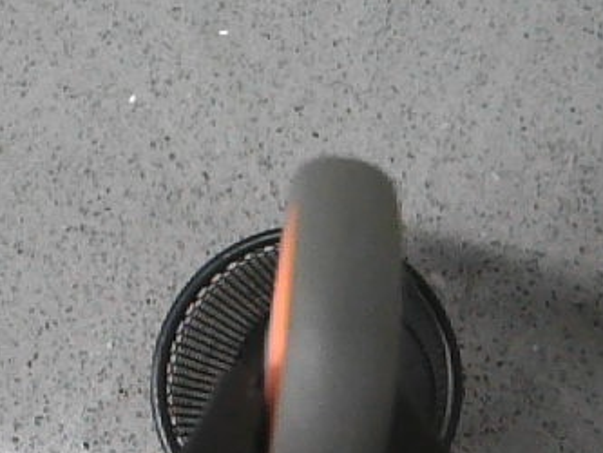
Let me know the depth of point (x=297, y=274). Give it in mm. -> 86 mm
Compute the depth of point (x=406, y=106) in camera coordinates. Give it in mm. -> 371 mm
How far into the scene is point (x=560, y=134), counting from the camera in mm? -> 360 mm
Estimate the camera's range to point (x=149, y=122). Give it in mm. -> 384 mm
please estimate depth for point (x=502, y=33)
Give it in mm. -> 374 mm
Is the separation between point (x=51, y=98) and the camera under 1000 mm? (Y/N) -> Y
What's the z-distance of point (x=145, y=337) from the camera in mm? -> 360 mm
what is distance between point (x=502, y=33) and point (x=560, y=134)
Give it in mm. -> 51 mm
